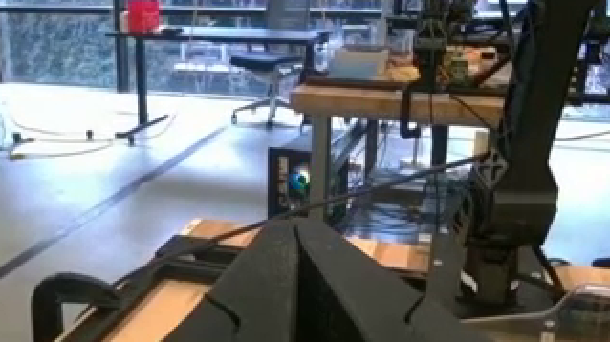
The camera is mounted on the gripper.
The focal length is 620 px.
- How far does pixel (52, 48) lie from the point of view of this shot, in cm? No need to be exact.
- 535 centimetres
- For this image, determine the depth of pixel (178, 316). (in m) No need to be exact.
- 0.66 metres
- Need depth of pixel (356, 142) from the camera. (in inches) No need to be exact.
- 113 inches
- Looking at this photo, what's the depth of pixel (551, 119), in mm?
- 568 millimetres
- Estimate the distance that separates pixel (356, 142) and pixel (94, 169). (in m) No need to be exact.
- 1.83 metres
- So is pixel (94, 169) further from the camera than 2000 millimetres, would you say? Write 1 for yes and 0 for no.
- 1
